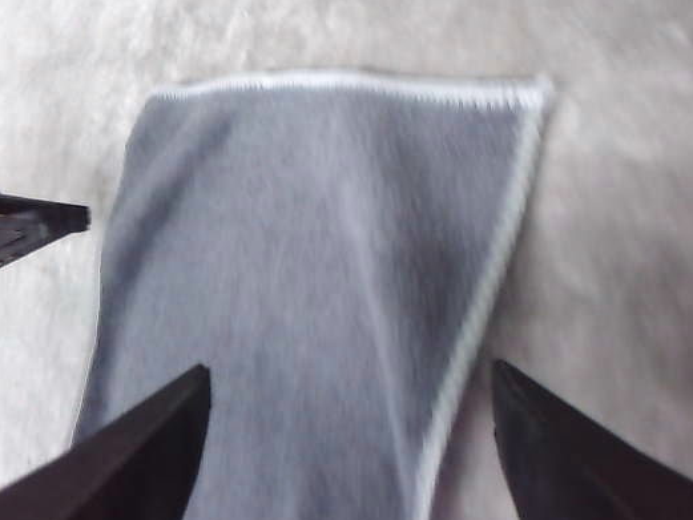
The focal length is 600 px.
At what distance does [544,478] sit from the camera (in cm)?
9.7

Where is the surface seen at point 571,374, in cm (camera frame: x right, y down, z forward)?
(5.2, 2.7, 14.2)

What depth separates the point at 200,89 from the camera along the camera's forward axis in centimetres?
29.0

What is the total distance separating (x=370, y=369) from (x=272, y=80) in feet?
0.425

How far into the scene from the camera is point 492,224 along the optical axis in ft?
0.530

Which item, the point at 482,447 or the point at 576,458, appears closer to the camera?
the point at 576,458

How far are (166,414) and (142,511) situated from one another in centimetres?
1.5

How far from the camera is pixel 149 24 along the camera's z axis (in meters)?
0.348

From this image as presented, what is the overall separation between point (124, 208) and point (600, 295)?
23.5cm

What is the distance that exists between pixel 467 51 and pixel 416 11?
29 millimetres

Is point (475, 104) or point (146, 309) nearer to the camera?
point (475, 104)

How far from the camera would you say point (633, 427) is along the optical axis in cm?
13.1

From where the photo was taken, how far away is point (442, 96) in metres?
0.180

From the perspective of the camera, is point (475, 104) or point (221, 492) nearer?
point (475, 104)

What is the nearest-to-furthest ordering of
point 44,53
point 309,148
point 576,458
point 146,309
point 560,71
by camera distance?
point 576,458, point 560,71, point 309,148, point 146,309, point 44,53

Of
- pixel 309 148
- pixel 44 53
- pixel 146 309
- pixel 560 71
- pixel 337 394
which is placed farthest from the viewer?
pixel 44 53

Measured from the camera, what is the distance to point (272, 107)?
0.801 feet

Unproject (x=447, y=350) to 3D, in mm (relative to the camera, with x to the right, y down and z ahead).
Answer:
(28, 25, 167)

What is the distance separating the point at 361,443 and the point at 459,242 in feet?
0.225

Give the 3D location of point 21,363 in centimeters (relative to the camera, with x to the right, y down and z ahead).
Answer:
(-22.6, 7.2, 42.6)

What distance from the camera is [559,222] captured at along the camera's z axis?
14.9cm

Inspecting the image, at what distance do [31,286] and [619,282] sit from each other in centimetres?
41.4

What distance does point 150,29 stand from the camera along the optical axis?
34.6 centimetres
